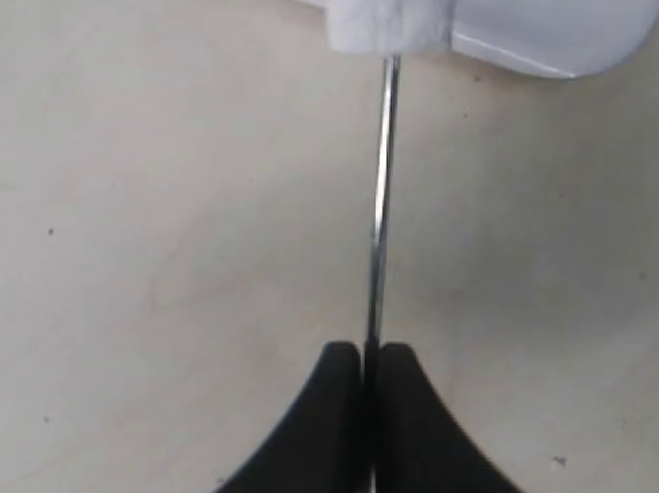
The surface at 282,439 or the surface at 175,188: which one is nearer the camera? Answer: surface at 282,439
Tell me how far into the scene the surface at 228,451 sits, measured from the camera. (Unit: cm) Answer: 16.4
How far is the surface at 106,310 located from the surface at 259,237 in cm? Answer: 3.8
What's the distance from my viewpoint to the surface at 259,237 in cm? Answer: 16.1
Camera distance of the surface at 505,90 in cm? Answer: 17.1
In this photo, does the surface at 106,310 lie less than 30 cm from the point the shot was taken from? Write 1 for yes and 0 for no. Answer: 1
